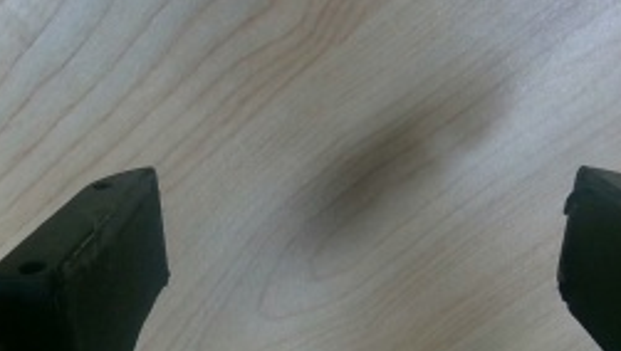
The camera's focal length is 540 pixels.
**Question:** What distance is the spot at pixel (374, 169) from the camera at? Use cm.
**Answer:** 14.8 centimeters

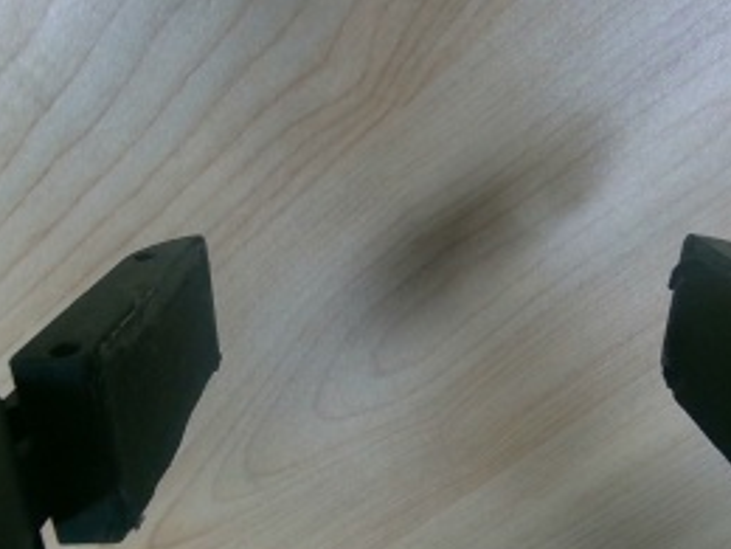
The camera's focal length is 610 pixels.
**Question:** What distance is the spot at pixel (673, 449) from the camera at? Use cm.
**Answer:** 15.9 centimeters

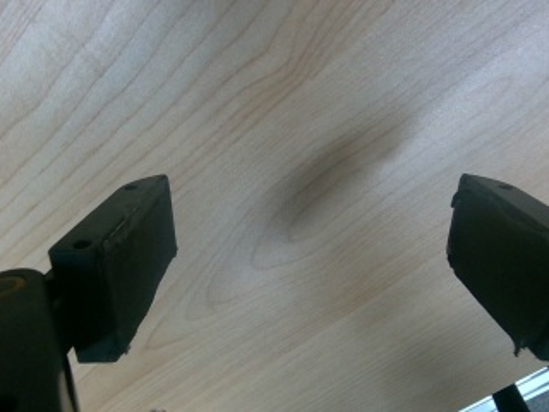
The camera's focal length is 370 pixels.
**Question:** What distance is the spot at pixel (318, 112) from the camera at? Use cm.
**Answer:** 14.3 centimeters

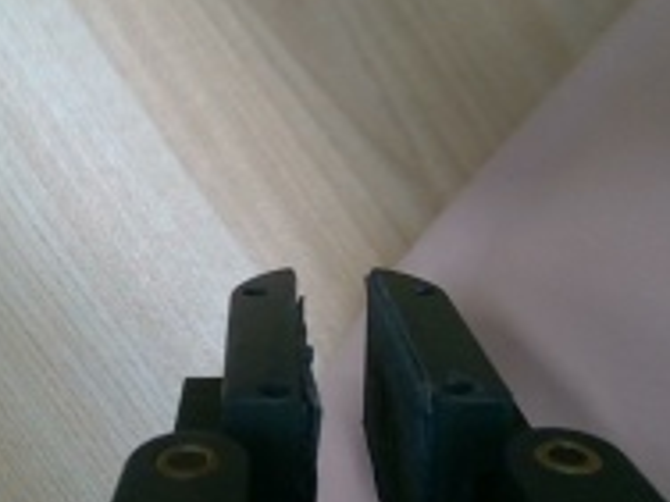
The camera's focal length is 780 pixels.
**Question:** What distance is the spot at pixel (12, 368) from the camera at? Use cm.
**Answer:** 16.4 centimeters

